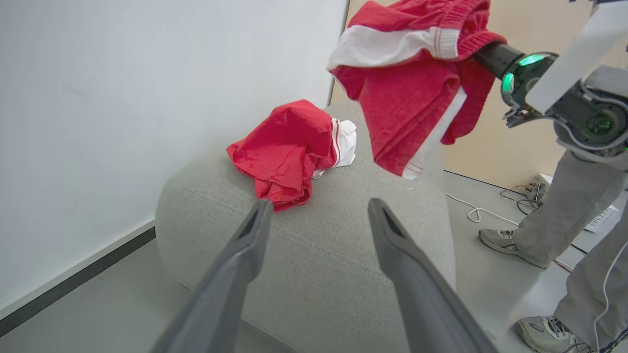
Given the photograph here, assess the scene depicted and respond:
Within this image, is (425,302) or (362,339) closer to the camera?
(425,302)

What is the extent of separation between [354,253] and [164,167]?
1.978 ft

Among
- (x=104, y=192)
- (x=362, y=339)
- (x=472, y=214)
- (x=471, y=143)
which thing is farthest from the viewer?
(x=471, y=143)

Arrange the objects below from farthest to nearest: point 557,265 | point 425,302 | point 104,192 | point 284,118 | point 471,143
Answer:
1. point 471,143
2. point 557,265
3. point 104,192
4. point 284,118
5. point 425,302

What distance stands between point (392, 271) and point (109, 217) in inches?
28.69

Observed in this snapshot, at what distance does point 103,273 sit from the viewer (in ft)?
1.93

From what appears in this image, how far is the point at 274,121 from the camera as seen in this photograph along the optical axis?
0.42m

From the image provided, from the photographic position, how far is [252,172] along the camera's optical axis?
0.41 meters

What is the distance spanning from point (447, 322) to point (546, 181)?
1775 millimetres

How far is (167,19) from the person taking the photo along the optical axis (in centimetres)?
53.2

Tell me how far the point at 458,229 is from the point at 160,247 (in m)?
1.10

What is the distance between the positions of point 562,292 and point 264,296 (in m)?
1.06

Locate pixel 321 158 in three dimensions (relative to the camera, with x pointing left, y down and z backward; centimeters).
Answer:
(-1.1, -5.4, -43.5)

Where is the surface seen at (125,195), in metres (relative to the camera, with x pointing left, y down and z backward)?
(0.484, 0.019, -0.592)

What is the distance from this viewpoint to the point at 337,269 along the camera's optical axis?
34.8 cm

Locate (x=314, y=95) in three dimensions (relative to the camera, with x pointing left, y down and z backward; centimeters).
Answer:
(0.5, -52.9, -136.5)

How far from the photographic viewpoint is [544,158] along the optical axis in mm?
1330

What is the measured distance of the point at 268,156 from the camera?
0.43m

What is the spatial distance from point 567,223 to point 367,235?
2.736ft

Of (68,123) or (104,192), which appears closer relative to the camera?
(68,123)

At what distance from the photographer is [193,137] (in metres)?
0.73

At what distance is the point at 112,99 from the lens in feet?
1.61

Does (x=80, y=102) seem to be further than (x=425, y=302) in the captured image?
Yes
